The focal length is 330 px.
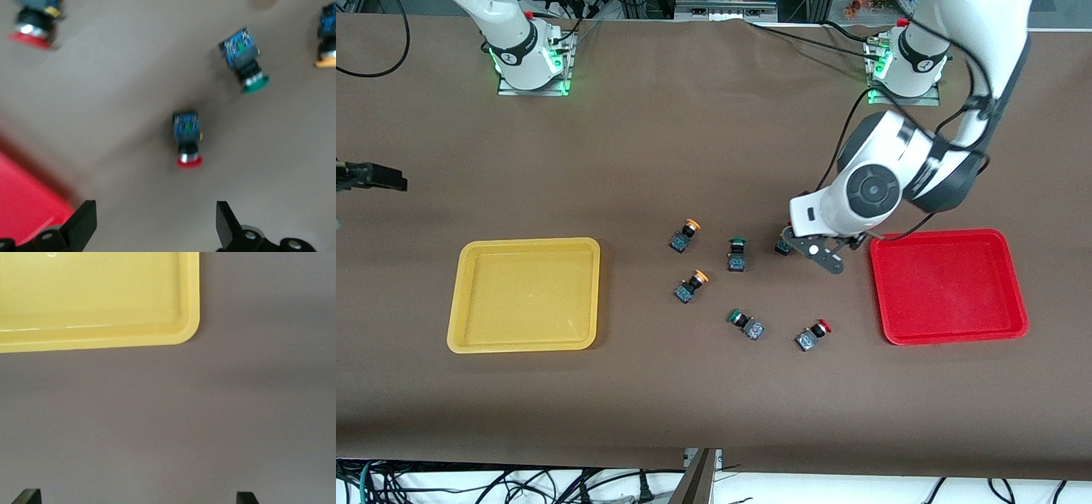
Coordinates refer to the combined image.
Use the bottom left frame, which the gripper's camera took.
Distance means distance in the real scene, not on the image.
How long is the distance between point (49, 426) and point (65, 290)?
9.01 inches

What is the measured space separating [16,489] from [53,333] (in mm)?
323

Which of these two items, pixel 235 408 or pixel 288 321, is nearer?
pixel 288 321

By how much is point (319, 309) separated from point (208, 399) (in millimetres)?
209

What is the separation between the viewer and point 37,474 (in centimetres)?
59.4

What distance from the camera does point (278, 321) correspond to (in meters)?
0.48

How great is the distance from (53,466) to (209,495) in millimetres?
290

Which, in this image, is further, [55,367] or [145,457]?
[145,457]

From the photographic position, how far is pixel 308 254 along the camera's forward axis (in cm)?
44.5

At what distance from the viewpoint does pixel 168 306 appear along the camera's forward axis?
1.554 feet

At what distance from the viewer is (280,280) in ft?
1.50

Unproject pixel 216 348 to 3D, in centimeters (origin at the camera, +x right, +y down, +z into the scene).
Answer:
(7.3, -4.4, 49.9)

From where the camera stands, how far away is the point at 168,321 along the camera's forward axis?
48.2 cm

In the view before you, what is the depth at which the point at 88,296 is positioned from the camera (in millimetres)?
467

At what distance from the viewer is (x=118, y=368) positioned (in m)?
0.51

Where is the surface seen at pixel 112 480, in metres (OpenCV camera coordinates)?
(-0.101, 0.186, 0.599)

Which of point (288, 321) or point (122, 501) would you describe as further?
point (122, 501)
